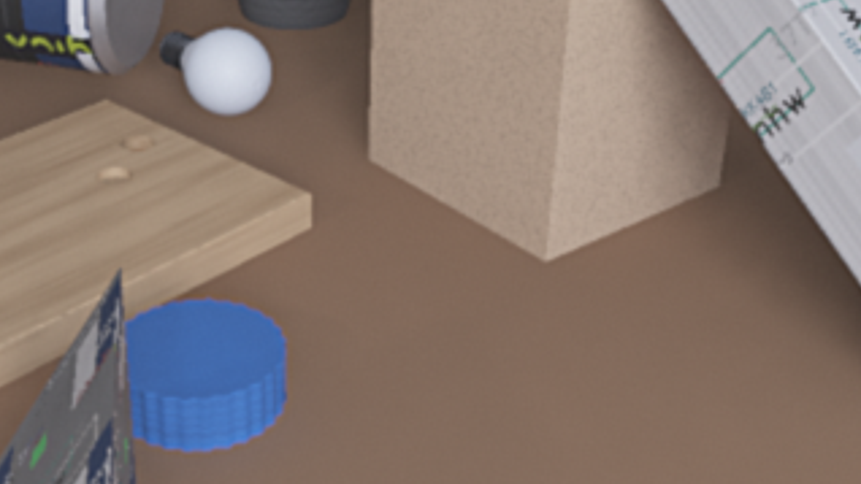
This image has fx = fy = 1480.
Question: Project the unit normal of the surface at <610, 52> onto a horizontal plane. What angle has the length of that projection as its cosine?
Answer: Approximately 0°

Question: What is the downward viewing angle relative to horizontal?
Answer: Approximately 30°

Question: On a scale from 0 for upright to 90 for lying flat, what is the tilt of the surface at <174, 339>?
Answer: Approximately 90°

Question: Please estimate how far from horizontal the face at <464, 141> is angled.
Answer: Approximately 90°

